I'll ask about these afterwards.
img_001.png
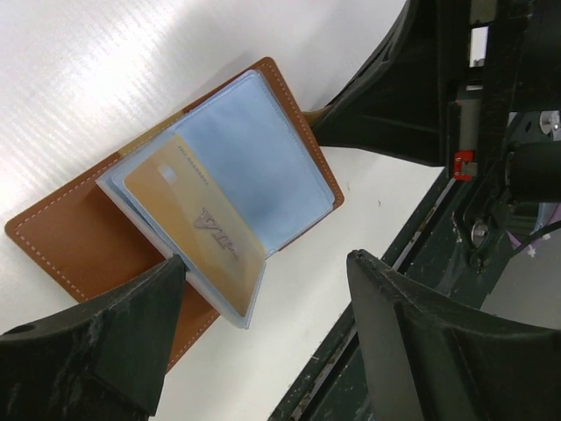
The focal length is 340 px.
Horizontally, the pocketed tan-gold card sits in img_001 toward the left.
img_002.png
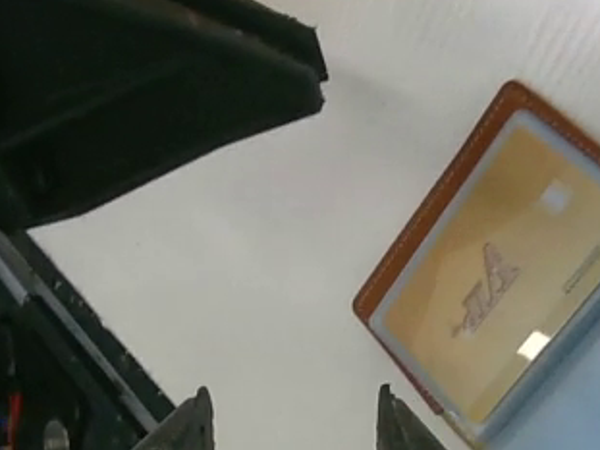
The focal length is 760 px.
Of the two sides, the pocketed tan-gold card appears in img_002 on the right.
